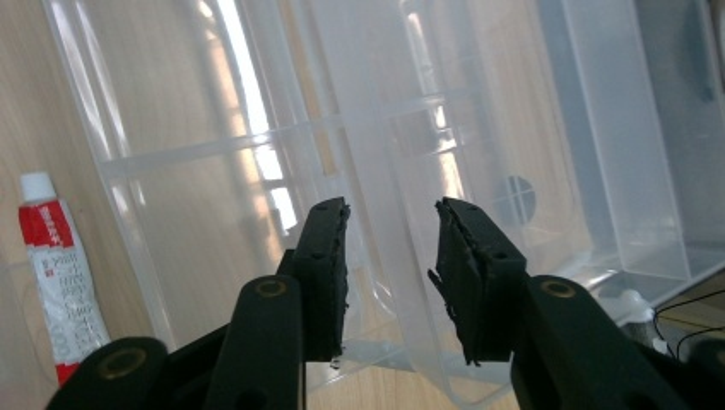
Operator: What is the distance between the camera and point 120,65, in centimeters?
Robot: 24.9 centimeters.
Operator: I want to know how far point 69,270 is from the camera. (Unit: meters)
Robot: About 0.202 meters from the camera.
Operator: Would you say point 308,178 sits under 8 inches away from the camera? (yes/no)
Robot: no
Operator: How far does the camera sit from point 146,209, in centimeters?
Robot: The depth is 25.2 centimeters.
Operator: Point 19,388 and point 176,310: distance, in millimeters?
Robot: Close to 88 millimeters.
